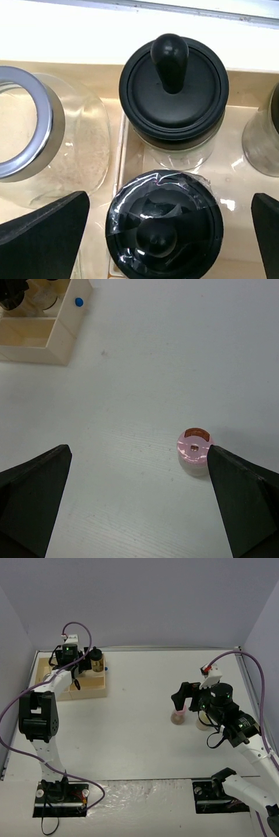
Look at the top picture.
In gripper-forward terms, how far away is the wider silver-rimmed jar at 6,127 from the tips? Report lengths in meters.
0.112 meters

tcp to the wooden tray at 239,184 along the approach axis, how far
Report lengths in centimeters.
6.6 centimeters

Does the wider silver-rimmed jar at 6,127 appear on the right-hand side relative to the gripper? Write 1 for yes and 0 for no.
0

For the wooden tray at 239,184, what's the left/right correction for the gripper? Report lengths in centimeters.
5.9 centimeters right

